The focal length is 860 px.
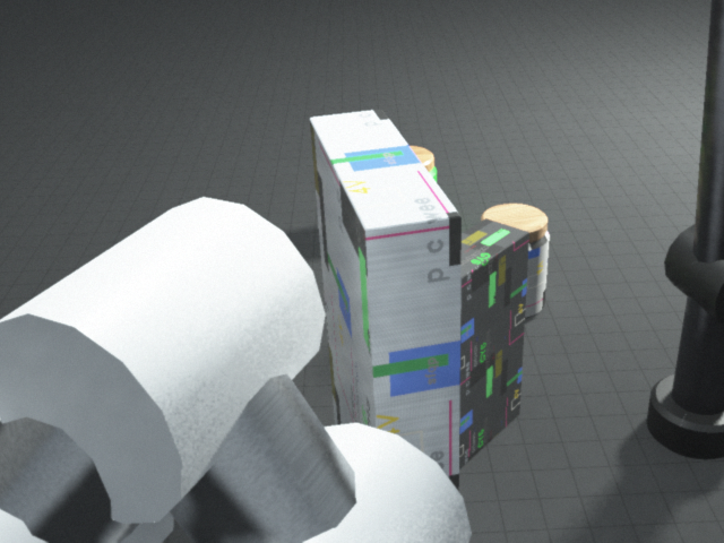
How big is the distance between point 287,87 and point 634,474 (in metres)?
1.086

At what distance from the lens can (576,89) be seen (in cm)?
147.9

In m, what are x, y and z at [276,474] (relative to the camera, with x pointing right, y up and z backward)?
(-0.034, -0.080, -0.337)

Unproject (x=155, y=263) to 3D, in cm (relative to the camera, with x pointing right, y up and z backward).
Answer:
(-7.9, 0.3, -32.8)

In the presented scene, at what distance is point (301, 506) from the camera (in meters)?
0.341

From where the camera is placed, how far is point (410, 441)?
1.678 ft

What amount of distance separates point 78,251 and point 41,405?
75.2 cm

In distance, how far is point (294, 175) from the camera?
121.0 centimetres

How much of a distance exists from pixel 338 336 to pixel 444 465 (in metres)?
0.128

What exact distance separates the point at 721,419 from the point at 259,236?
46.2 cm

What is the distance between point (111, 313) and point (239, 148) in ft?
3.398

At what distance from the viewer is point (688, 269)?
0.624 metres

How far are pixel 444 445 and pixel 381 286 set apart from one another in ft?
0.402

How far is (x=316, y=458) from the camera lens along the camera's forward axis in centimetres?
35.0

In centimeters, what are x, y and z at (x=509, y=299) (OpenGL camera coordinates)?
(11.3, -2.1, -65.5)

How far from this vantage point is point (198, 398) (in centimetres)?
30.7

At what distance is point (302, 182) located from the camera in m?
1.188

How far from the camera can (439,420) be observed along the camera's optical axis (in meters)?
0.508
